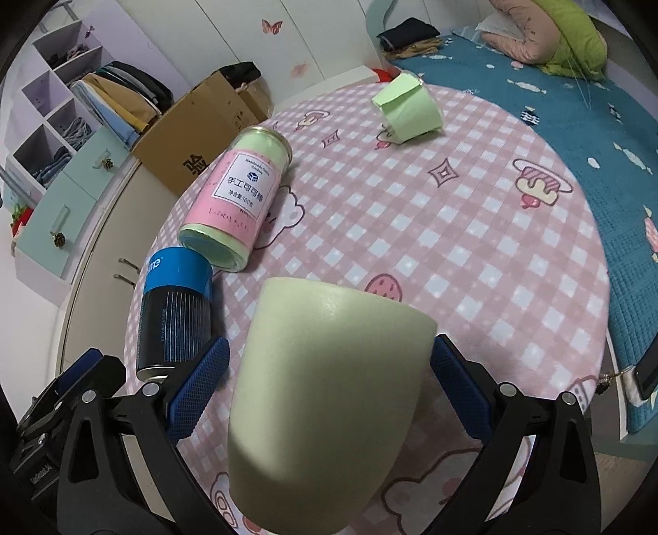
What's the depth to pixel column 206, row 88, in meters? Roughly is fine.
0.74 meters
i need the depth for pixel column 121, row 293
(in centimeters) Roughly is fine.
67 centimeters
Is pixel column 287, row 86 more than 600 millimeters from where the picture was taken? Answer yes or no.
yes
